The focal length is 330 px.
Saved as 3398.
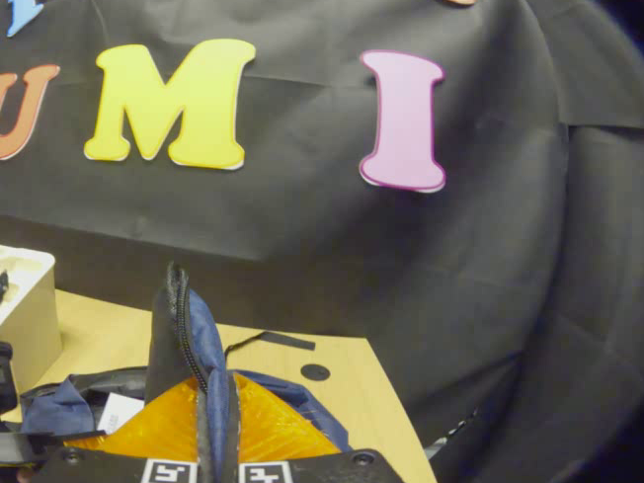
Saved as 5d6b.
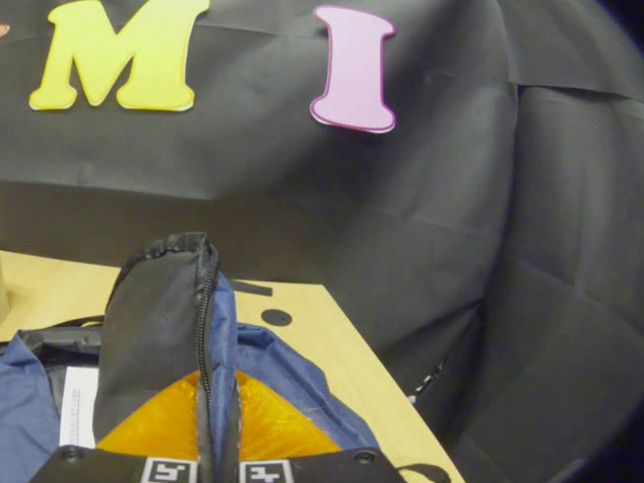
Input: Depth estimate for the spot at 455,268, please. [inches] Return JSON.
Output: {"value_in": 28.4}
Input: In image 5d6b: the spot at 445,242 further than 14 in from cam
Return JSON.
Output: {"value": true}
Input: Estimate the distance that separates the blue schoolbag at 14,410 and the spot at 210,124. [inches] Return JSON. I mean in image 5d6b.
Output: {"value_in": 22.4}
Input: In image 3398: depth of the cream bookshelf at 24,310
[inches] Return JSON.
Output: {"value_in": 10.7}
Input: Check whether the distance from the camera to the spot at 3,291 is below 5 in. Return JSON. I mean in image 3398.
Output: {"value": false}
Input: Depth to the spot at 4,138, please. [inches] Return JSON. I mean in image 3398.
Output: {"value_in": 18.9}
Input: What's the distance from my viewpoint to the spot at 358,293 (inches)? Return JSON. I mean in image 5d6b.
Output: {"value_in": 27.9}
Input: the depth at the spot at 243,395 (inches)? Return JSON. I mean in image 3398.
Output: {"value_in": 4.5}
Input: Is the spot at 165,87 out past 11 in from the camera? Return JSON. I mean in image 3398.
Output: {"value": true}
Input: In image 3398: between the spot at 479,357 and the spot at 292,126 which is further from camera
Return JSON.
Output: {"value": "spot at 479,357"}
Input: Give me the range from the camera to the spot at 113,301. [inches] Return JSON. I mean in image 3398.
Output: {"value_in": 24.3}
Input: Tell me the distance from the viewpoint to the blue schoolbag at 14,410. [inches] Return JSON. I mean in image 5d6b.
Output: {"value_in": 6.2}
